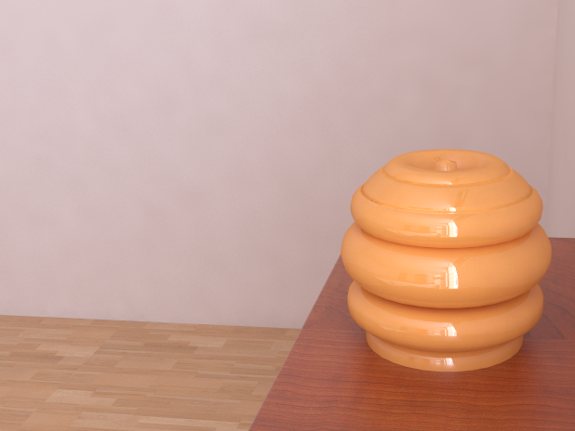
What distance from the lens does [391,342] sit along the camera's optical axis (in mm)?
975

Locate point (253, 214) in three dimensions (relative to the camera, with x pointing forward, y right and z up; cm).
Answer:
(250, -10, 0)

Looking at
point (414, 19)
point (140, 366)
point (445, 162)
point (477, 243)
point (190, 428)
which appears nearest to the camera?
point (477, 243)

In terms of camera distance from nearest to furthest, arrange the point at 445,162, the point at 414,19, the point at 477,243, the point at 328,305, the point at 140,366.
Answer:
the point at 477,243, the point at 445,162, the point at 328,305, the point at 414,19, the point at 140,366

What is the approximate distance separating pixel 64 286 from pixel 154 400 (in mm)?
697

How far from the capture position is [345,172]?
2.40 metres

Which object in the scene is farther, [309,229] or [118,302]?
[118,302]

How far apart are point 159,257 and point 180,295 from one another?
0.14 m

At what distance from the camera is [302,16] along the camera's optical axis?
2296 millimetres

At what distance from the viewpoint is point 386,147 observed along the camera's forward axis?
235cm

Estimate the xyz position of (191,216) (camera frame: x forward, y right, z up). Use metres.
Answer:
(2.56, -0.29, -0.01)

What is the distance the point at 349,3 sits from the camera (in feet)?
7.40

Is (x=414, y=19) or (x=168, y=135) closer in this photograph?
(x=414, y=19)

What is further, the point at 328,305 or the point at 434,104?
the point at 434,104

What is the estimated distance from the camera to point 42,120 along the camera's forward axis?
2575 millimetres

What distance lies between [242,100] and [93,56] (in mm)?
457

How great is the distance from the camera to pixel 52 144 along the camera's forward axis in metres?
2.59

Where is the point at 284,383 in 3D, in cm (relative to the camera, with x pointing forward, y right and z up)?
(97, 0, -20)

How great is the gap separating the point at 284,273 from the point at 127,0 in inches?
35.8

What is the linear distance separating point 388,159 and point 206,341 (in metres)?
0.79

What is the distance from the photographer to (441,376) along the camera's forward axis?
0.96m

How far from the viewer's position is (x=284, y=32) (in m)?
2.32

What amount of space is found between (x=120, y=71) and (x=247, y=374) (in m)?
0.96
